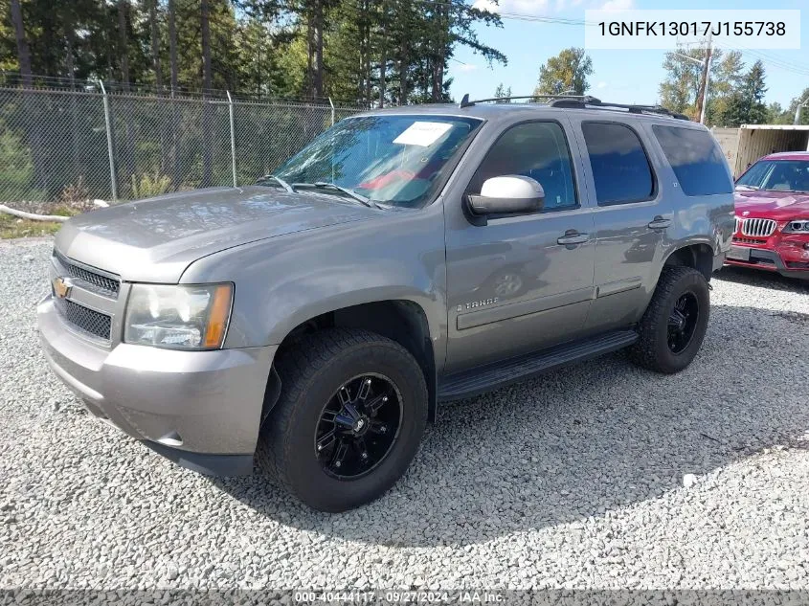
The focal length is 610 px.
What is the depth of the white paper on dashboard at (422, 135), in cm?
350.0
